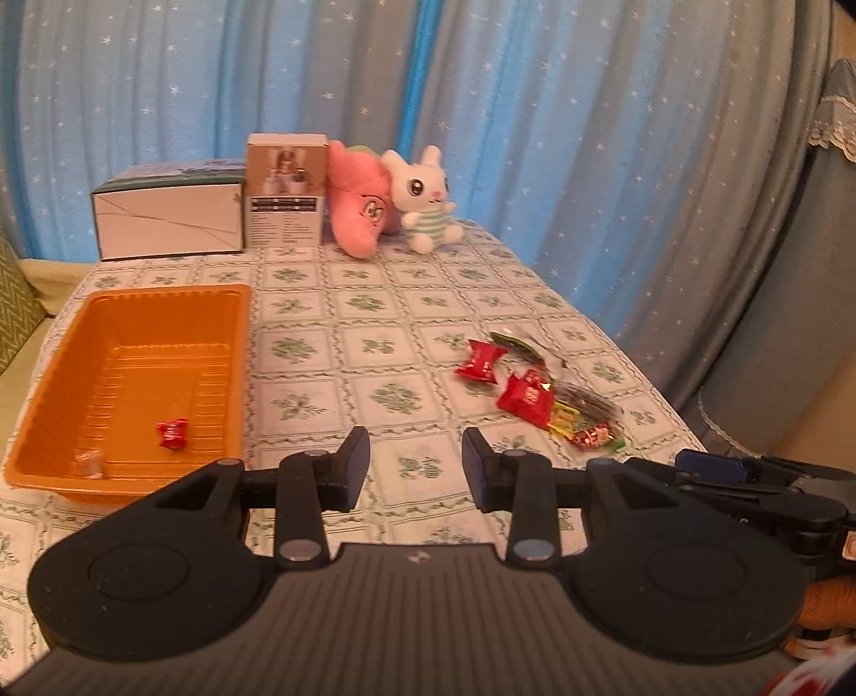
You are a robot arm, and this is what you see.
Which would the camera see as farther away: the white box at pixel (165, 209) or the orange tray?
white box
would the pink plush at pixel (358, 177) be more than 8 in across
Reply YES or NO.
NO
In terms of depth, which comes first from the camera: the white bunny plush at pixel (420, 191) or the small red candy at pixel (486, 354)?
small red candy
